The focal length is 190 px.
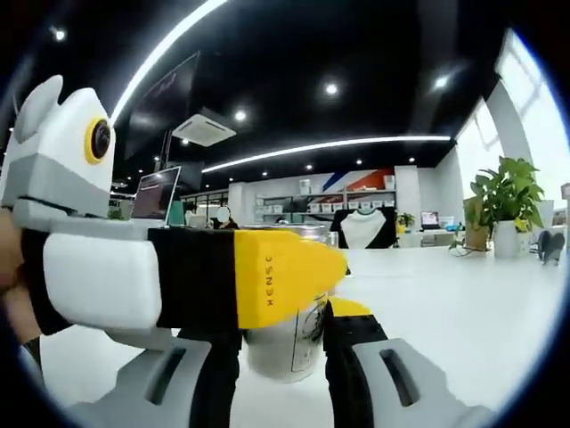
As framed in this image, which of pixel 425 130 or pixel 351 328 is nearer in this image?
pixel 351 328

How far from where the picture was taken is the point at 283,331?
7.7cm

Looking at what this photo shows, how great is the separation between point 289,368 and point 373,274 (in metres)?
0.45

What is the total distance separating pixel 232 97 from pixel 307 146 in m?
2.04

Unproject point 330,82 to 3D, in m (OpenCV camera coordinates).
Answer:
(0.723, -1.942, 2.209)

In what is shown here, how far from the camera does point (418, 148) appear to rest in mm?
3748

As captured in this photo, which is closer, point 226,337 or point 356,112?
point 226,337

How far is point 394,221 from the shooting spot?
38.10 inches

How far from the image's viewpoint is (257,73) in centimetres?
205.4

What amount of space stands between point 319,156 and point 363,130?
1628 mm

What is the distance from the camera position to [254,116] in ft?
10.33

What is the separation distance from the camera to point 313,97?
8.588ft

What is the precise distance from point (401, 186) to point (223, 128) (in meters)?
4.51

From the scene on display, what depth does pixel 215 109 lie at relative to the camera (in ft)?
9.13

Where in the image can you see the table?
(463, 303)

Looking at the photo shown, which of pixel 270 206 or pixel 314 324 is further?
pixel 270 206

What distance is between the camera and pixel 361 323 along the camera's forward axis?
74 millimetres

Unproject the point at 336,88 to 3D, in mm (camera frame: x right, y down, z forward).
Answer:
(756, -1744, 2112)
